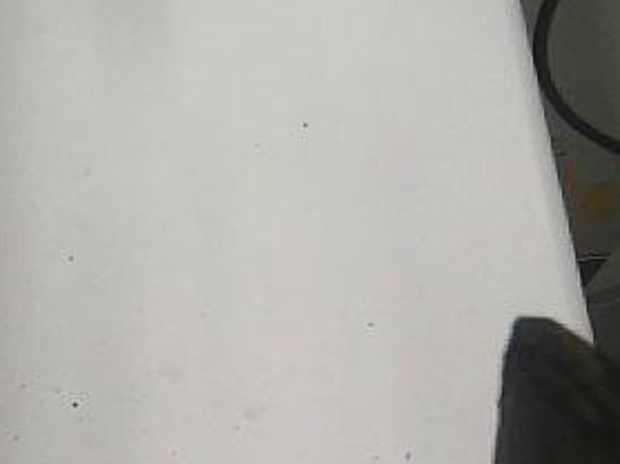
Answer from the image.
Q1. Estimate the camera's range to the spot at <1, 88>. I need it in centimeters. A rough figure will do. Answer in JSON.
A1. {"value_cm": 37}

Q2. The spot at <212, 213> — depth? I need it in centimeters. A rough figure will do. Answer in JSON.
A2. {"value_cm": 37}

Q3. depth of the spot at <166, 159>
I need it in centimeters. A rough figure will do. Answer in JSON.
A3. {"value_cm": 37}

Q4. Tell me the distance from the viewpoint to the spot at <183, 311>. I need it in centimeters. A rough figure will do. Answer in JSON.
A4. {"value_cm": 35}

Q5. Now find how far the spot at <166, 159> is from the spot at <440, 436>. I need it in centimeters. A rough figure will do. Answer in JSON.
A5. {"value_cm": 13}

